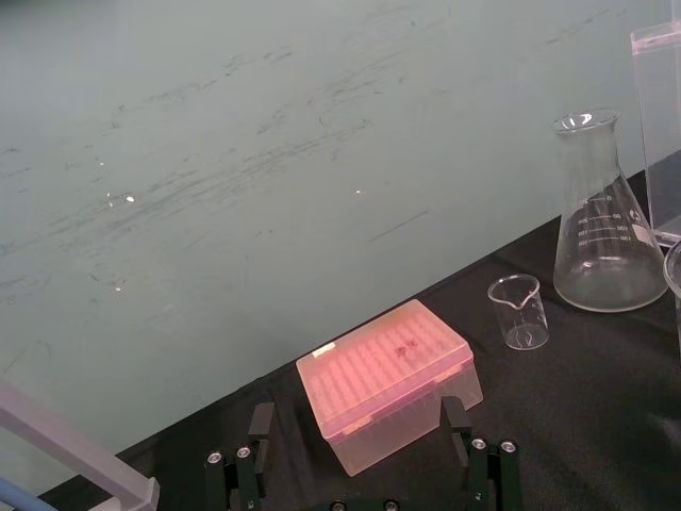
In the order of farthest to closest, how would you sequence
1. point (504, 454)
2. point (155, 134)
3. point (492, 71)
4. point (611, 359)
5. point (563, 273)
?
1. point (492, 71)
2. point (155, 134)
3. point (563, 273)
4. point (611, 359)
5. point (504, 454)

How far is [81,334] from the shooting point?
1.953ft

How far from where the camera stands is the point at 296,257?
2.161 ft

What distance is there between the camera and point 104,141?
53.5 centimetres

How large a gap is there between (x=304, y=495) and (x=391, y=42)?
0.584m

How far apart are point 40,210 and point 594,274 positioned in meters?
0.622

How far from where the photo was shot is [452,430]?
157 mm

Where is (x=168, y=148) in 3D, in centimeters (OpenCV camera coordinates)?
(-23.4, -14.3, 56.0)

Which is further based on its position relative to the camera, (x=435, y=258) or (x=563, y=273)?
(x=435, y=258)

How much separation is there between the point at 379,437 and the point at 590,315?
0.633 feet

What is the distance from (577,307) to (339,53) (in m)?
0.458

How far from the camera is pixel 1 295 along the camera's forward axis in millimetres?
551

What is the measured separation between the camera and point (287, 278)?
66.4 cm

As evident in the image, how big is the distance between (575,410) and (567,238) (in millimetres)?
135

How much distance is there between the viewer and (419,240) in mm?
716

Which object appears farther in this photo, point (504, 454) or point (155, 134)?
point (155, 134)

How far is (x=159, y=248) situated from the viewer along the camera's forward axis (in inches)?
23.28

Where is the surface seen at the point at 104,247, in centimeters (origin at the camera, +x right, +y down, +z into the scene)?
(-32.5, -1.1, 57.0)

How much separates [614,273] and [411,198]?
0.399 m

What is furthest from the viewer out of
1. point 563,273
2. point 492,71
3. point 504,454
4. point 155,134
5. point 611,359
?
point 492,71

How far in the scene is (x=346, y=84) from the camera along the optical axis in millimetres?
610

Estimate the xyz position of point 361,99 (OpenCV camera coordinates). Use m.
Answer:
(0.025, -0.231, 0.622)

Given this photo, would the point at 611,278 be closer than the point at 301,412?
Yes
